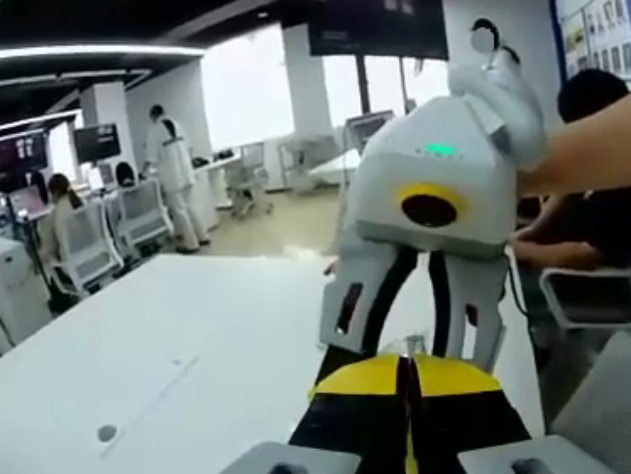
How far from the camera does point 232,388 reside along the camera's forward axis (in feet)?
1.746

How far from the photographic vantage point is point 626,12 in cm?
133.6

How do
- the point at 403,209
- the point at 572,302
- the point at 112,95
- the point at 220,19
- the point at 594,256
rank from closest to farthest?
the point at 403,209
the point at 594,256
the point at 572,302
the point at 220,19
the point at 112,95

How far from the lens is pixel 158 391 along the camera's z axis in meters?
0.542

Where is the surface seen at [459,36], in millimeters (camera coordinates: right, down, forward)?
(1743, -2563, 3788)

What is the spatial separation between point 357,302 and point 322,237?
315.0cm

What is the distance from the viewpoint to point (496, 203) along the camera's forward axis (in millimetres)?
129

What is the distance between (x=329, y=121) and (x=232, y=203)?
5.806 ft

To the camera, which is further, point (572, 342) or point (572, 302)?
point (572, 342)

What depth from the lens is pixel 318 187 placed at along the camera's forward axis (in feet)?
16.335

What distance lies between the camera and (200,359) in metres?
0.618

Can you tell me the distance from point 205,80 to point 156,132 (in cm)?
255.1

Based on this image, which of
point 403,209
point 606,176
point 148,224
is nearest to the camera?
point 403,209

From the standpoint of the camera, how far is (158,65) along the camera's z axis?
5.451 meters

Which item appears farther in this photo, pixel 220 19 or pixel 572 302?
pixel 220 19

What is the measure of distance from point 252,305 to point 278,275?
0.151 m

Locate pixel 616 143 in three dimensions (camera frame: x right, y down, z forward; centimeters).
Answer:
(21.4, -6.3, 18.4)

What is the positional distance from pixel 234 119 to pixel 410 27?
4.893 meters

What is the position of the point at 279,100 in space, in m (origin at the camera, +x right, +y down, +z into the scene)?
(-0.589, -1.970, 5.041)

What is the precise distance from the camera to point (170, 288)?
96.3cm

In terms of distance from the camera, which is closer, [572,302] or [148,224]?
[572,302]

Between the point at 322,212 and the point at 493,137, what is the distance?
3.999m

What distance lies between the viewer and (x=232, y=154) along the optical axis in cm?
497.9
